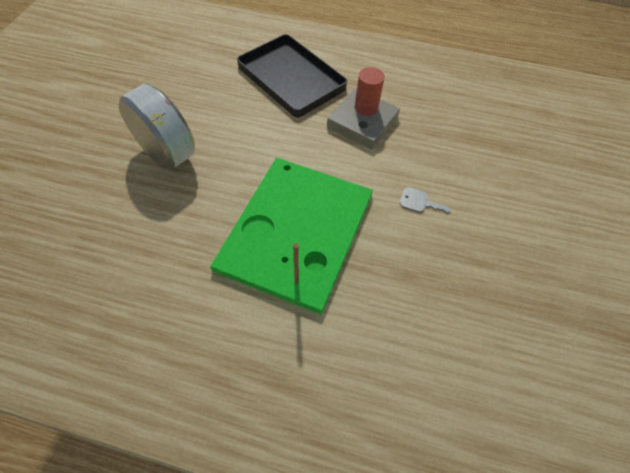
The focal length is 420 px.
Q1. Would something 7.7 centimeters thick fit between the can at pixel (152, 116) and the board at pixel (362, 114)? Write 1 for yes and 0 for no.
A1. 1

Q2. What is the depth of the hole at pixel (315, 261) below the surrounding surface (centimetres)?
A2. About 1.0 centimeters.

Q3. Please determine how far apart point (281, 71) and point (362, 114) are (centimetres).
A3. About 13.9 centimeters.

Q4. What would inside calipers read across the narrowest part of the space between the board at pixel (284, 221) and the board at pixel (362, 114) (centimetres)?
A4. About 6.3 centimeters.

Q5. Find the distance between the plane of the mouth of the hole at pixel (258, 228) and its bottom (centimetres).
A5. About 0.5 centimeters.

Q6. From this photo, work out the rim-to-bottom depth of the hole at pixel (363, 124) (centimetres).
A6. About 0.9 centimeters.

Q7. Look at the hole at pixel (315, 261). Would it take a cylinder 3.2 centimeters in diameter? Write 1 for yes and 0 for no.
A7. 0

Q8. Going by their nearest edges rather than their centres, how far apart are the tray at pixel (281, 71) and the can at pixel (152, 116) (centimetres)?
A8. About 13.0 centimeters.

